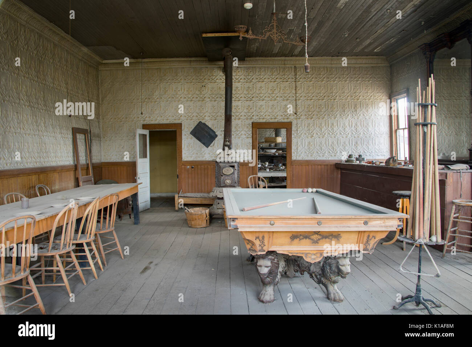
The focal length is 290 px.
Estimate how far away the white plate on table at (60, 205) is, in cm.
343.6
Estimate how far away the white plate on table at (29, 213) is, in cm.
290.0
